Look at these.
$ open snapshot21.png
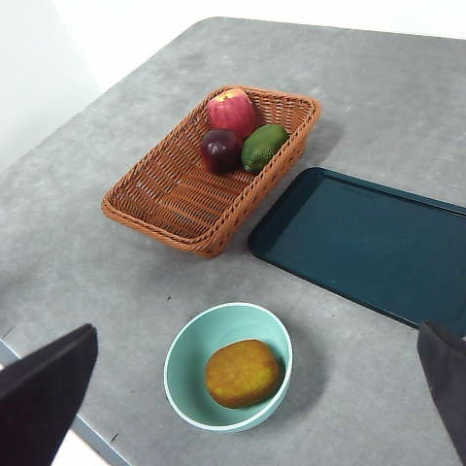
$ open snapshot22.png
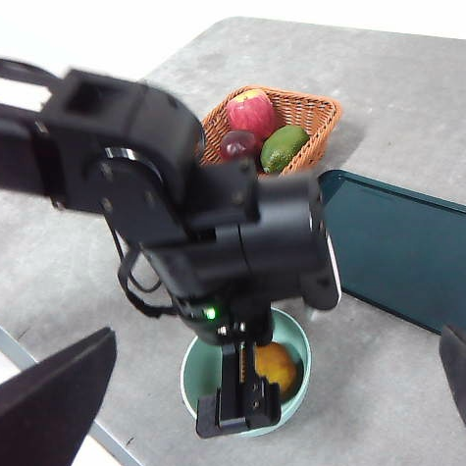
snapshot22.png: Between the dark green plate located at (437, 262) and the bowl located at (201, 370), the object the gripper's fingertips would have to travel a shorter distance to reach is the bowl.
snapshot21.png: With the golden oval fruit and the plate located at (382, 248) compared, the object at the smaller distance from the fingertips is the golden oval fruit.
